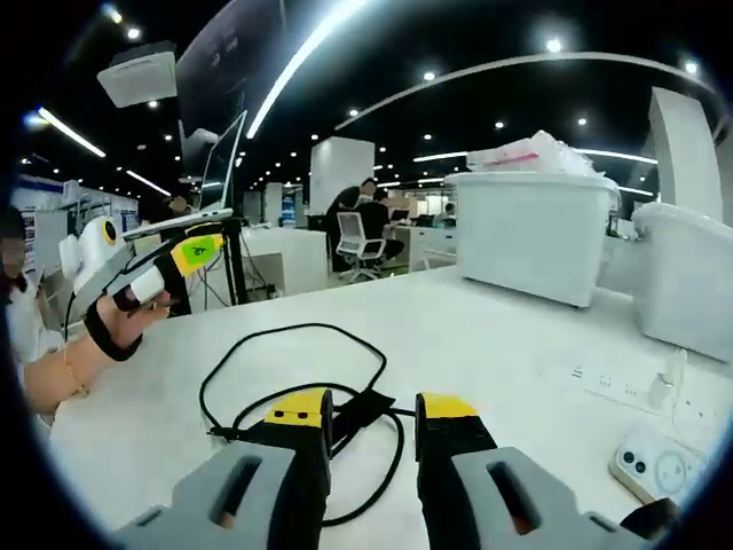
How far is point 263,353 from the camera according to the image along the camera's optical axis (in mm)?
270

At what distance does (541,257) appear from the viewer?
438 mm

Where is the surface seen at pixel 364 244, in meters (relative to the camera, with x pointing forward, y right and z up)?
(3.023, -0.184, 0.383)

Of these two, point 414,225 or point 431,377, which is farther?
point 414,225

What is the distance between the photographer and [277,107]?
3.16 m

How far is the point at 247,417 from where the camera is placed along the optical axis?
16.3 cm

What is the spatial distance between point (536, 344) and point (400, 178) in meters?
5.79

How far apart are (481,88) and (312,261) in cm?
332.4

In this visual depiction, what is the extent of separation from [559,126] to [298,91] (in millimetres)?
4428

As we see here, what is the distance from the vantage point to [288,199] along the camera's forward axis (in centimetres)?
511.3

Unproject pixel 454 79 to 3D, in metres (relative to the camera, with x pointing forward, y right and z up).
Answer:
(2.420, 1.032, 2.705)

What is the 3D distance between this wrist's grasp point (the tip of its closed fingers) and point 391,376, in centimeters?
12.7

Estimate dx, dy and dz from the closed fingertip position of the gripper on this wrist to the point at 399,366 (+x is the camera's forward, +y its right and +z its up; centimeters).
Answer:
(13.5, 1.1, -4.8)

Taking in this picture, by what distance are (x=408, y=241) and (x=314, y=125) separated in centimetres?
320.6

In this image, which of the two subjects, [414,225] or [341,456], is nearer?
[341,456]

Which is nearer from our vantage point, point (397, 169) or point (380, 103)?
point (380, 103)

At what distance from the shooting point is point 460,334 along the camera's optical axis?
336 millimetres

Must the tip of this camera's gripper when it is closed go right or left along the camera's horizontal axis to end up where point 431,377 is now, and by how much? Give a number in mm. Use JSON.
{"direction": "right", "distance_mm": 44}

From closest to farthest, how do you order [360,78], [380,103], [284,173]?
[360,78] < [380,103] < [284,173]

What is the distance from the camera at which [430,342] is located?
12.43 inches

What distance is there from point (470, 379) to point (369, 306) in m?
0.25

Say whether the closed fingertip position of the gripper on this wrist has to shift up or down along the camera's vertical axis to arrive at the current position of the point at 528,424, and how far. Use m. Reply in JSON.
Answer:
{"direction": "down", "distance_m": 0.076}

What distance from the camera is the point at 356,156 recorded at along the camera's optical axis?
4806 millimetres

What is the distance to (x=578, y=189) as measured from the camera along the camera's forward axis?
0.32 metres

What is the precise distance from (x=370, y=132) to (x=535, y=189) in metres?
5.08

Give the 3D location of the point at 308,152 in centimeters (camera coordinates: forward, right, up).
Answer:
(499.7, -166.0, 286.5)

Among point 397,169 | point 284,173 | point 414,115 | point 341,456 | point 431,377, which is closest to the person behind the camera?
point 341,456
